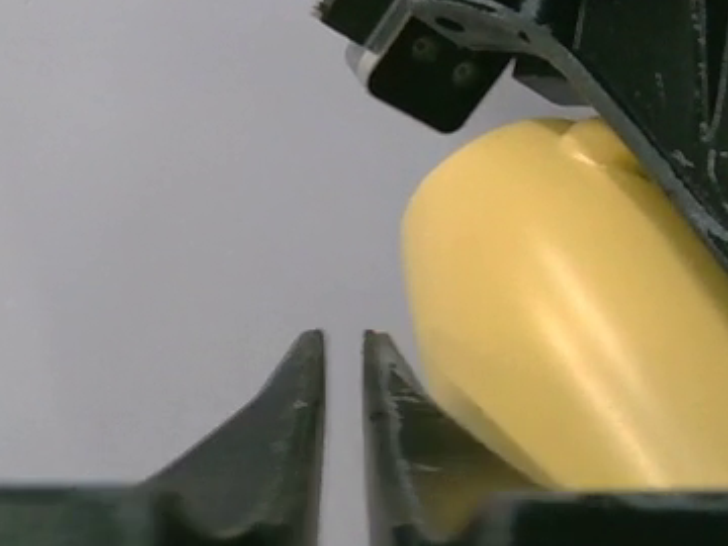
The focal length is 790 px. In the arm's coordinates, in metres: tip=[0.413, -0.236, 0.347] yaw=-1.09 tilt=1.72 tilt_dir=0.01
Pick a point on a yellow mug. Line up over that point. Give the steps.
Yellow mug: at (593, 344)
Going straight down, the gripper lands at: (492, 389)
Gap right in the image ≈ 0.019 m
Gap up in the image ≈ -0.009 m, ignoring height (the point only appears above the landing spot because of the viewpoint)
Image right, in the arm's axes = (cos(yaw), sin(yaw)) = (cos(-1.09), sin(-1.09)) = (0.462, -0.887)
Image up, in the arm's axes = (-sin(yaw), cos(yaw)) = (0.887, 0.462)
Move = gap right × image right + gap up × image up = 0.019 × (0.462, -0.887) + (-0.009) × (0.887, 0.462) = (0.001, -0.021) m
Goal = tip + move = (0.413, -0.236) + (0.001, -0.021) = (0.414, -0.257) m
Distance to move = √(0.001² + (-0.021)²) = 0.021 m
Lined up before moving (within 0.02 m)? 0.021 ≥ 0.02, so no
